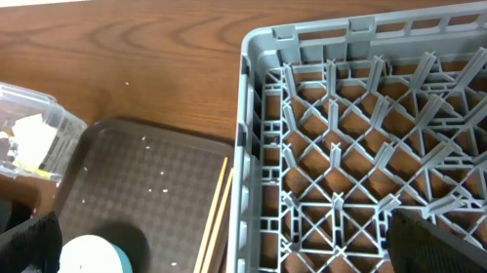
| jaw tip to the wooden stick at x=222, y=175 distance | 36.5 cm |
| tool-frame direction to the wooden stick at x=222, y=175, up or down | down |
